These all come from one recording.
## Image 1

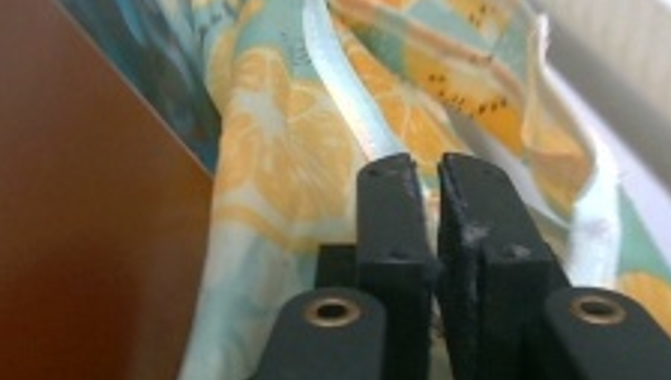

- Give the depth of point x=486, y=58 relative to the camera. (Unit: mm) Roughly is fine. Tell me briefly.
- Around 145 millimetres.
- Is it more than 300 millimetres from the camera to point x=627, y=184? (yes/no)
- No
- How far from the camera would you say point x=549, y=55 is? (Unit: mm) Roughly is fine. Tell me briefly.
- Depth: 180 millimetres.
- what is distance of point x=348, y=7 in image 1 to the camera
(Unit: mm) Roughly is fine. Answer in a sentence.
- Its depth is about 171 millimetres.
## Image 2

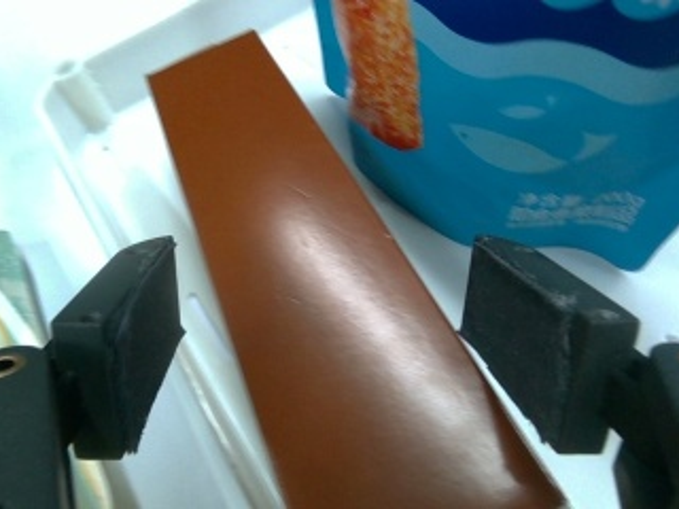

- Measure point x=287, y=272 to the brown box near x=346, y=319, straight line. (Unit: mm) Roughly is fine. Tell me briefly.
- About 21 millimetres.
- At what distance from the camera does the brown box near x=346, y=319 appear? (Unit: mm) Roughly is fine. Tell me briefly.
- Maybe 113 millimetres.
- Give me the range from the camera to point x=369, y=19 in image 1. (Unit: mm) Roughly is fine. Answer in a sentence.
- It's 168 millimetres away.
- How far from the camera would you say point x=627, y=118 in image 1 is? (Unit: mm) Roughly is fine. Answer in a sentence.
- Point x=627, y=118 in image 1 sits about 161 millimetres away.
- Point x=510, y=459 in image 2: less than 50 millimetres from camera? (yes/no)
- No
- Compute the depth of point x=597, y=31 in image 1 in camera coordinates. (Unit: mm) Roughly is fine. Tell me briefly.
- 166 millimetres from the camera.
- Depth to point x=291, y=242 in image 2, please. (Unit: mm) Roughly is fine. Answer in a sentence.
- It's roughly 127 millimetres from the lens.
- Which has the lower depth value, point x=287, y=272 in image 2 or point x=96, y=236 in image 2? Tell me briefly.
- Point x=287, y=272 in image 2, it seems.
